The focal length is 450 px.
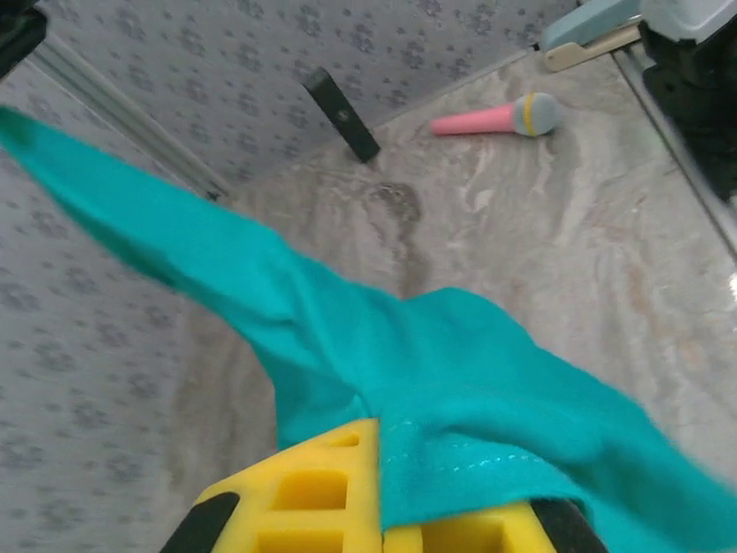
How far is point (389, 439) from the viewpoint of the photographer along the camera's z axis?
7.9cm

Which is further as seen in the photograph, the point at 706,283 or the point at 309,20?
the point at 309,20

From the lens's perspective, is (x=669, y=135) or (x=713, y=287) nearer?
(x=713, y=287)

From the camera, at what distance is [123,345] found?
25.93 inches

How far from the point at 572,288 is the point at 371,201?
31.6 cm

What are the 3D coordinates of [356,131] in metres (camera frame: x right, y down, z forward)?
(-0.026, -0.214, 0.664)

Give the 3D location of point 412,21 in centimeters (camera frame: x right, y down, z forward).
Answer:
(5.9, -39.0, 68.4)

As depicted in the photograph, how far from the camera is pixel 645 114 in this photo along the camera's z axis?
20.15 inches

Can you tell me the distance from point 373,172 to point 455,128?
13.8 cm

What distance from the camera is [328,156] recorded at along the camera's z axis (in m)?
0.764

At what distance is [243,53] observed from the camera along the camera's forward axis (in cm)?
71.1

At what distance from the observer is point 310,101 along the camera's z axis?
79.1cm

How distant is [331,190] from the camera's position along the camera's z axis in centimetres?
71.7

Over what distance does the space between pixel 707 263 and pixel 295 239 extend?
0.523 meters

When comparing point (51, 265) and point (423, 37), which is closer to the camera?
point (51, 265)

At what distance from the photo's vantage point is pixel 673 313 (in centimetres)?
40.3

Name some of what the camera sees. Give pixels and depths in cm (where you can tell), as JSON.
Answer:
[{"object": "t-shirt", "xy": [484, 381]}, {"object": "pink microphone", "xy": [495, 119], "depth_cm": 57.8}]

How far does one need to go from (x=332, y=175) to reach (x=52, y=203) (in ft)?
1.324
